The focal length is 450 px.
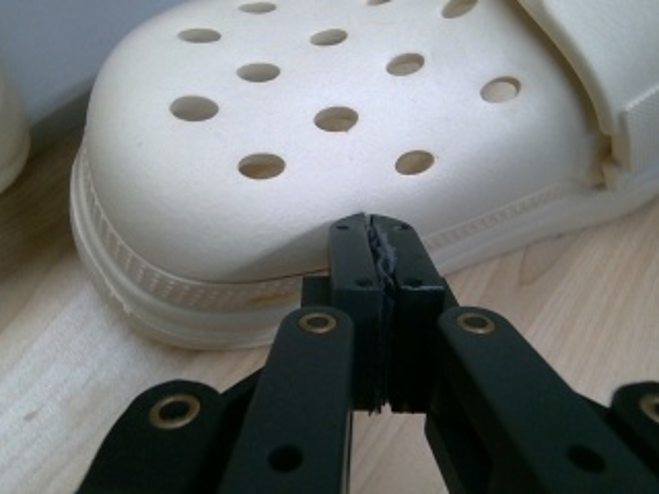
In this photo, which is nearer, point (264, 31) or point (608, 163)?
point (264, 31)

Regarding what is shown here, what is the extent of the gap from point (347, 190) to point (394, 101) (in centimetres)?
2.9

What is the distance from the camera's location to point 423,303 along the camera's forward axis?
7.7cm

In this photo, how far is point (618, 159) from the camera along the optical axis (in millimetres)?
148

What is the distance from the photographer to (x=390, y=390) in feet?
0.272

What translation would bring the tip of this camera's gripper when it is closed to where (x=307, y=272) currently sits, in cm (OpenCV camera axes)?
(-1.4, 0.4, -0.2)

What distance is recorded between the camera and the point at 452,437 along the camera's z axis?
0.074 meters

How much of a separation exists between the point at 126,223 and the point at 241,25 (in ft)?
0.223

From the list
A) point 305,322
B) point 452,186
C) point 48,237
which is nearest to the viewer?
point 305,322

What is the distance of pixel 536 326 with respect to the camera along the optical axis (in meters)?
0.178

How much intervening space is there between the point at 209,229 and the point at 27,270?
0.244ft

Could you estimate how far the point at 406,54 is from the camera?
4.90 inches

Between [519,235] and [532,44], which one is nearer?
[532,44]

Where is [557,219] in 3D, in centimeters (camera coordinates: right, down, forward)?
(8.3, -1.0, 16.3)

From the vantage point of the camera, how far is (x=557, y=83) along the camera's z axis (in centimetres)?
12.2

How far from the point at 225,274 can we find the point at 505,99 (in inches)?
3.46

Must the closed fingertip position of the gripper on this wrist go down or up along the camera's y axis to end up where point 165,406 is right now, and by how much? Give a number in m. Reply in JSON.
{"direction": "down", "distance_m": 0.019}

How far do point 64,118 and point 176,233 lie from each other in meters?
0.087

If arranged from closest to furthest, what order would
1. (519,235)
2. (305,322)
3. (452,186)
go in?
1. (305,322)
2. (452,186)
3. (519,235)

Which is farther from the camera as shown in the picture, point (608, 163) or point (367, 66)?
point (608, 163)

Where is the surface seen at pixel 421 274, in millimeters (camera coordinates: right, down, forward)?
(16, 5, 80)

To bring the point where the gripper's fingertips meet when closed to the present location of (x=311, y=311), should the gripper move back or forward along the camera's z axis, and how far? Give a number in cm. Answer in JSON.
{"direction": "back", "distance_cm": 3.9}

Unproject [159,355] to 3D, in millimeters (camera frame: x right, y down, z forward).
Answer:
(-51, 33, 134)

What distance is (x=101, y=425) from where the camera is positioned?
0.403 ft

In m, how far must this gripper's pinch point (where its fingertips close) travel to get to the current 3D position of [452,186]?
0.029

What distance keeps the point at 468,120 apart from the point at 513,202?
0.036 m

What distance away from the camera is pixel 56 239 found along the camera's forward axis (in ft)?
0.454
